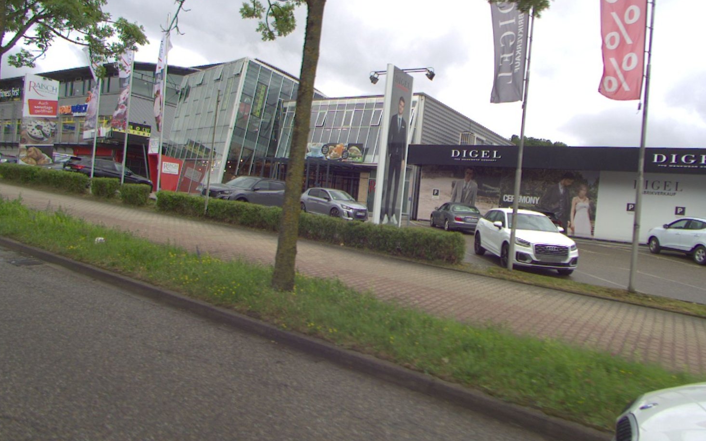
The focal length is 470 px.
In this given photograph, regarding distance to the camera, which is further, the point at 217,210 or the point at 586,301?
the point at 217,210

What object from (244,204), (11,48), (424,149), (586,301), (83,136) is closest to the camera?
(586,301)

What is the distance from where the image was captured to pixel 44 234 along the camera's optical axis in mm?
9516

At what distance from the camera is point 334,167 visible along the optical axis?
113ft

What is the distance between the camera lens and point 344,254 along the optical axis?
11.9 m

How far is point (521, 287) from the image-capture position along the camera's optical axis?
9670 mm

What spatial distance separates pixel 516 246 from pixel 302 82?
24.6 feet

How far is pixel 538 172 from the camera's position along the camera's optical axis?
24559mm

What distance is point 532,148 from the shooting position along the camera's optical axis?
23196mm

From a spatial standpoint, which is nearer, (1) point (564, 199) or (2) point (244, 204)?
(2) point (244, 204)

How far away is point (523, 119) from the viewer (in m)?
10.7

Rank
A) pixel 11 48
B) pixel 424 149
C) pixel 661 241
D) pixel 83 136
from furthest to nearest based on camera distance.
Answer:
pixel 83 136 → pixel 424 149 → pixel 661 241 → pixel 11 48

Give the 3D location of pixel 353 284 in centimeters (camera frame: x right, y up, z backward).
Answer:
(1, -108, -833)

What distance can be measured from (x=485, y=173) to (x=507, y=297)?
62.0ft

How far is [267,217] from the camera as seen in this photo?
14.9 metres

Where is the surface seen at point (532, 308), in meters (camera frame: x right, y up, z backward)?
(3.00, -1.40, -7.79)

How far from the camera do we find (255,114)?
3664cm

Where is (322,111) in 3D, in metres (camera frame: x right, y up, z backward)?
(-2.19, 7.78, -35.39)

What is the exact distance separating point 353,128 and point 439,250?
2302 centimetres

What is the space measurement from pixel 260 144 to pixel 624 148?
25.6 metres

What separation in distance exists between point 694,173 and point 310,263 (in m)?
18.0

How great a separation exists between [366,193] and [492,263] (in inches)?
802

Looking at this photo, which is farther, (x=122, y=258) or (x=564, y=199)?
(x=564, y=199)
